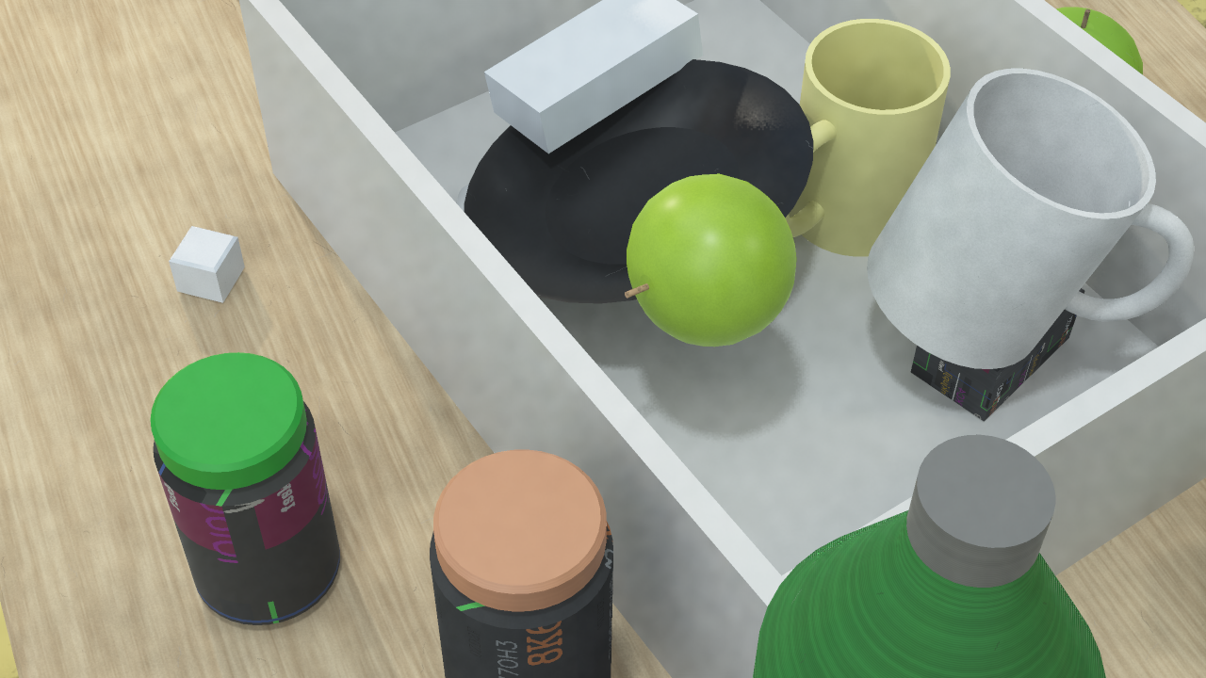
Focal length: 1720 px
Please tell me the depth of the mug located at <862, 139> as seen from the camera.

Estimated at 77.9 cm.

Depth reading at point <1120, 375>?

Its depth is about 64.0 cm.

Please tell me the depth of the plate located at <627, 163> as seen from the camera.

Its depth is about 80.9 cm.

